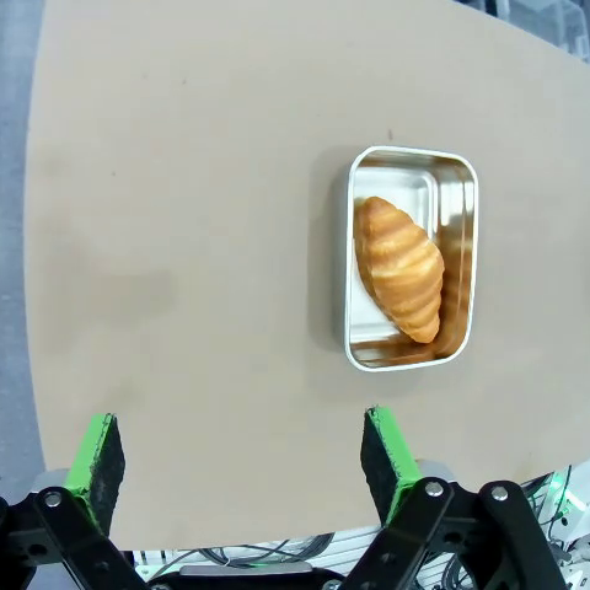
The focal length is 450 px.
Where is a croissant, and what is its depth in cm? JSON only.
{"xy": [400, 263], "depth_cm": 36.6}
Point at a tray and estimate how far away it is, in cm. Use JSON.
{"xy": [433, 184], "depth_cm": 40.3}
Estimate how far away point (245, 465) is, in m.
0.42
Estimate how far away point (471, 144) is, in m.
0.41
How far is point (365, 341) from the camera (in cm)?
42.3
